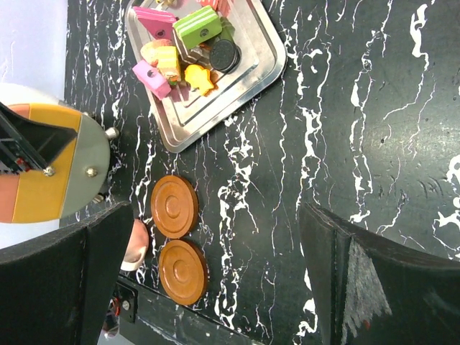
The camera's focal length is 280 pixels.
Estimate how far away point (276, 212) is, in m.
0.38
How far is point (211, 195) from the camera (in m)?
0.45
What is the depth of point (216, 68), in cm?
43.0
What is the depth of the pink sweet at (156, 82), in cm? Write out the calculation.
True span: about 7.3 cm
Endpoints: (137, 63), (167, 94)
Apparent span = sqrt((167 - 137)^2 + (94 - 63)^2) = 43 px
Depth = focal length * true span / apparent span = 280 * 7.3 / 43 = 47.5 cm
